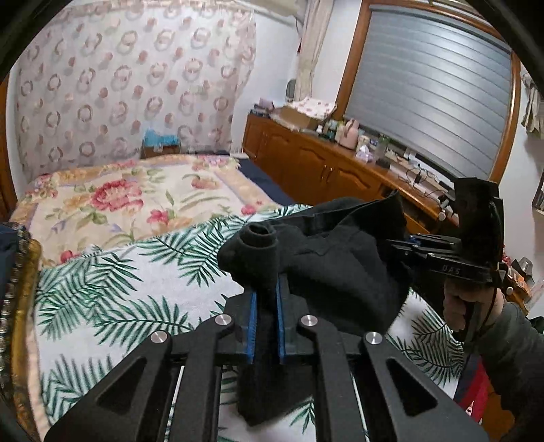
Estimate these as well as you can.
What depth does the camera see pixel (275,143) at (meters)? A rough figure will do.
~1.68 meters
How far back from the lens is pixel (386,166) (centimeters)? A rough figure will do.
~130 centimeters
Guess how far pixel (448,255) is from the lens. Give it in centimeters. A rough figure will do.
~14 centimeters
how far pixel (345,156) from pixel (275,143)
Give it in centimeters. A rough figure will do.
~68 centimeters
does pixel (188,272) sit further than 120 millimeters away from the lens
Yes
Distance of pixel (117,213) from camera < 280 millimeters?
No
